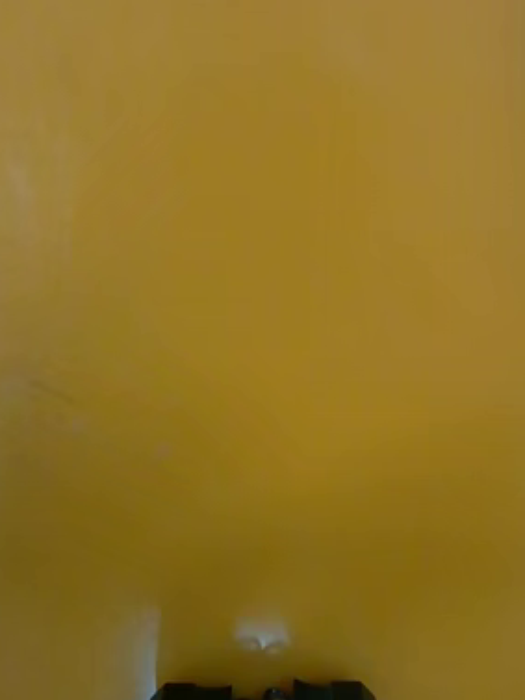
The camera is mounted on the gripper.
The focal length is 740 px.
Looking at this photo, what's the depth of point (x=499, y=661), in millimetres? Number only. 96
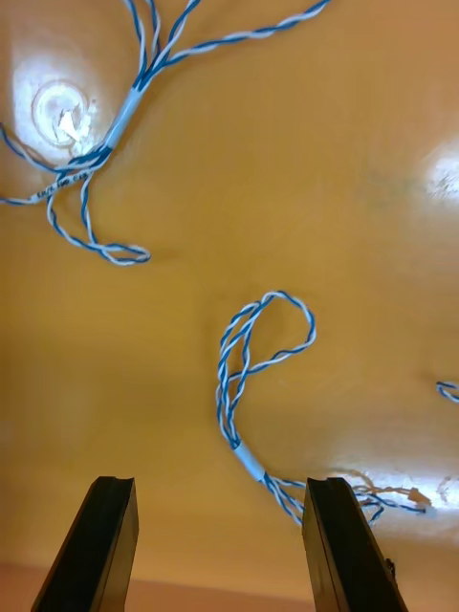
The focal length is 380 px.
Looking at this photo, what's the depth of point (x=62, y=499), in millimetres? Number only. 177
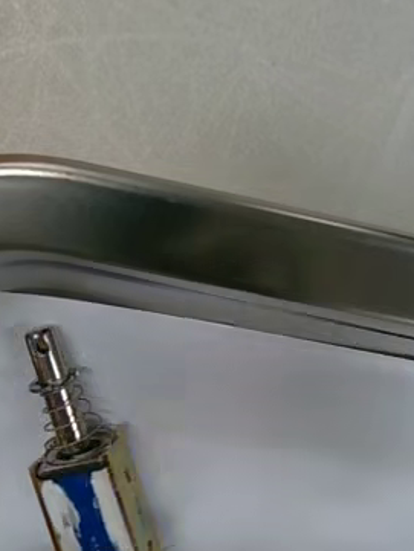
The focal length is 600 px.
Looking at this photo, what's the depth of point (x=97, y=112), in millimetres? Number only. 103
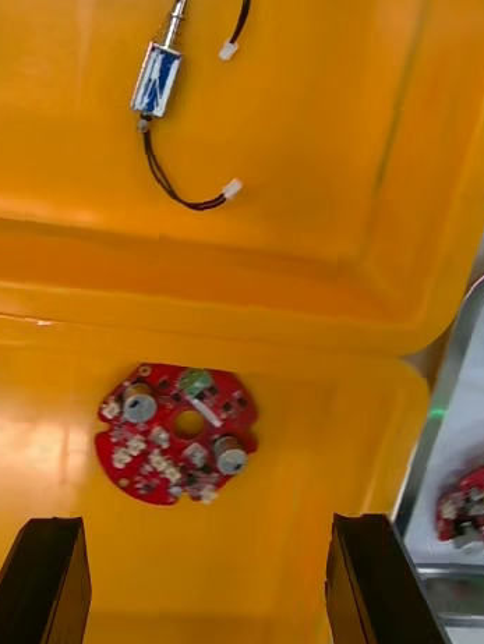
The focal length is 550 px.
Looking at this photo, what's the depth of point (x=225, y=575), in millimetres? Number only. 379
